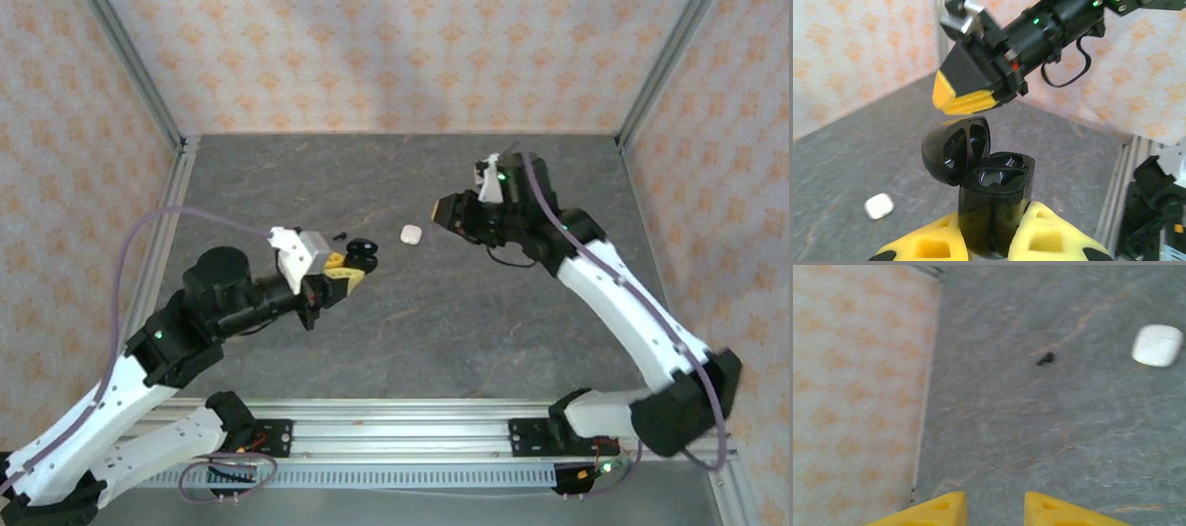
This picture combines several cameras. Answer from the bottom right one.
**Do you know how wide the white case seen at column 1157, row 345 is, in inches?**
Somewhere near 1.9in.

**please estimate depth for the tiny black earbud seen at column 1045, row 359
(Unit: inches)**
Estimated at 16.9in.

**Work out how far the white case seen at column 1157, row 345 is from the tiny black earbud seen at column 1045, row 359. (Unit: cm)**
I get 16.6cm.

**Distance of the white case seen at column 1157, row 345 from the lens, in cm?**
Around 29.6cm.

